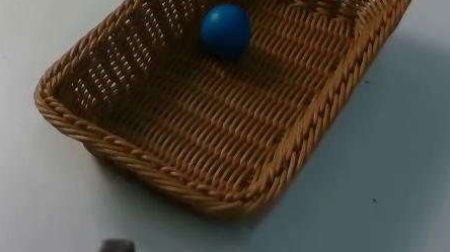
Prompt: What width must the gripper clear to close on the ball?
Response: roughly 4.2 centimeters

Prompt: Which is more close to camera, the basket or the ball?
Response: the basket

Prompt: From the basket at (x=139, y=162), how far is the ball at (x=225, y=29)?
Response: roughly 15.5 centimeters

